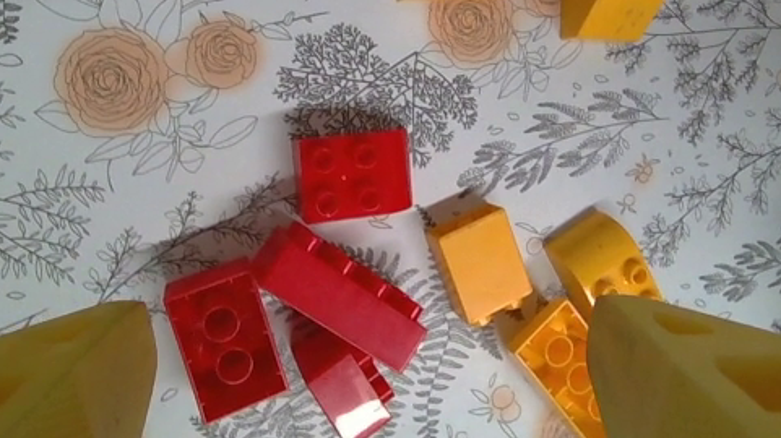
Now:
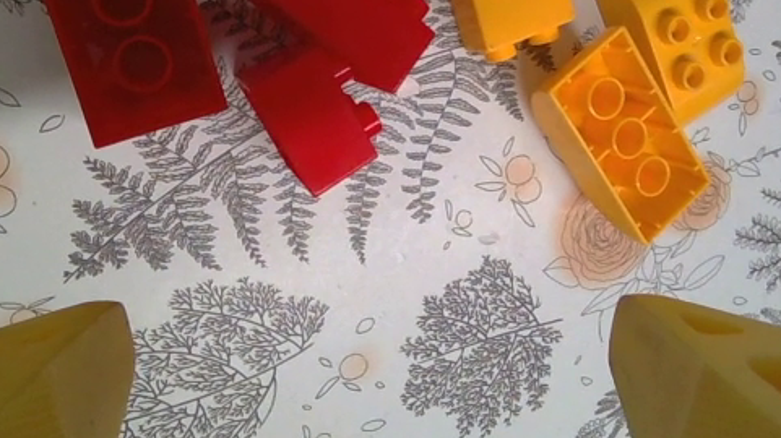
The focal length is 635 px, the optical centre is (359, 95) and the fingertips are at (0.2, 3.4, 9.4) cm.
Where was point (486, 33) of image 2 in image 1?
[467, 311]
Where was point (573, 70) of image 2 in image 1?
[532, 335]
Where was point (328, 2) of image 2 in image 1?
[353, 318]
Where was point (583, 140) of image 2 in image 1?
[545, 380]
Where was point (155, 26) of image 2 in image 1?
[242, 341]
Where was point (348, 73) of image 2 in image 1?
[367, 360]
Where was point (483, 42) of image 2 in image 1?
[465, 316]
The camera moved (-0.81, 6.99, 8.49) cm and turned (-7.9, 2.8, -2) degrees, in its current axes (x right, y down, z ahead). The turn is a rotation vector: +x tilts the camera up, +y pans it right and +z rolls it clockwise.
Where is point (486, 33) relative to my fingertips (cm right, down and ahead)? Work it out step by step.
Same point in image 1: (467, 311)
Lens distortion: small
Without the rotation = (467, 311) rotated by (7.9, -2.8, 2) degrees = (426, 219)
Shift in y = 219 - 33 = 186 px
Pixels from centre = 219 - 95 = 124 px
Depth = (focal length * move down - pixels from centre * move ahead) / shift = (635 * 6.99 - 124 * 8.49) / 186 = (4438.65 - 1052.76) / 186 = 3385.89 / 186 = 18.2 cm
Right of the camera = (x - centre x) * depth / focal length = (486 - 359) * 18.2 / 635 = 3.6 cm
Down from the camera = (y - centre y) * depth / focal length = (33 - 95) * 18.2 / 635 = -1.8 cm
From the fingertips = (right, down, depth) - fingertips = (3.6, -1.8, 18.2) - (0.2, 3.4, 9.4) = (3.4, -5.2, 8.8) cm
Between the fingers? no
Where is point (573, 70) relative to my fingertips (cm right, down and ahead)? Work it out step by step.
Same point in image 1: (532, 335)
Lens distortion: small
Without the rotation = (532, 335) rotated by (7.9, -2.8, 2) degrees = (486, 242)
Shift in y = 242 - 70 = 172 px
Pixels from centre = 242 - 95 = 147 px
Depth = (focal length * move down - pixels from centre * move ahead) / shift = (635 * 6.99 - 147 * 8.49) / 172 = (4438.65 - 1248.03) / 172 = 3190.62 / 172 = 18.6 cm
Right of the camera = (x - centre x) * depth / focal length = (573 - 359) * 18.6 / 635 = 6.3 cm
Down from the camera = (y - centre y) * depth / focal length = (70 - 95) * 18.6 / 635 = -0.7 cm
From the fingertips = (right, down, depth) - fingertips = (6.3, -0.7, 18.6) - (0.2, 3.4, 9.4) = (6.1, -4.1, 9.2) cm
Between the fingers? no
